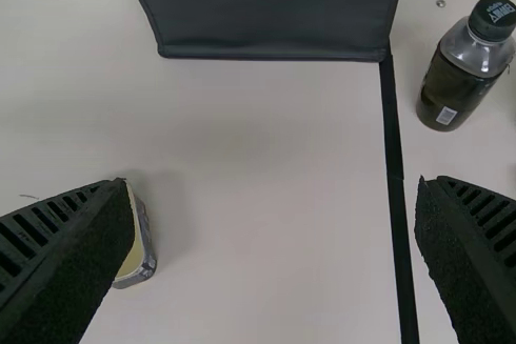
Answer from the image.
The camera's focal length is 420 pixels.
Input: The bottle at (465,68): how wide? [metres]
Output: 0.068m.
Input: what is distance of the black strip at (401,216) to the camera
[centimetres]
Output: 46.0cm.
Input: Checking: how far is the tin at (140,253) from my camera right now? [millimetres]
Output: 403mm.
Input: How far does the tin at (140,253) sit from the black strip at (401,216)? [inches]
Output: 10.9in.
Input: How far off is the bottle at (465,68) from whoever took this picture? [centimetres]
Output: 40.4cm.
